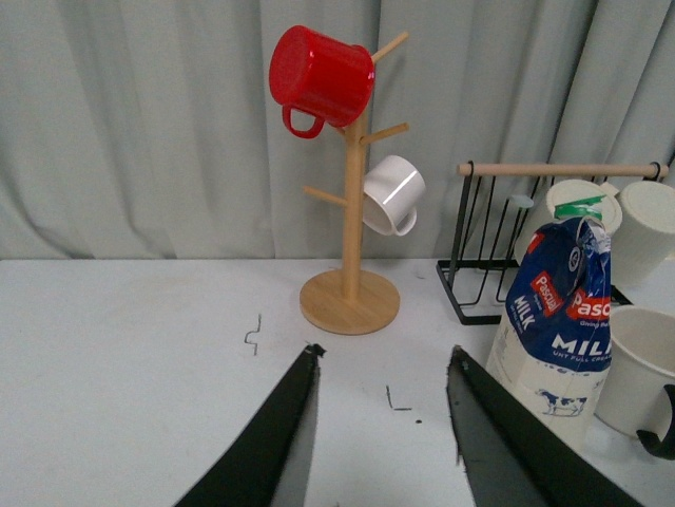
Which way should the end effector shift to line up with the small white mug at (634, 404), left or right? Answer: right
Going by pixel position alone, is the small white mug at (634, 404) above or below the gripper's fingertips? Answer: below
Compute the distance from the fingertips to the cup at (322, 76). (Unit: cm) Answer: 29.0
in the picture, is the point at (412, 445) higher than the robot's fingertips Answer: no
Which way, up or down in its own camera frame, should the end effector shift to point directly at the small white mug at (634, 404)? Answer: down
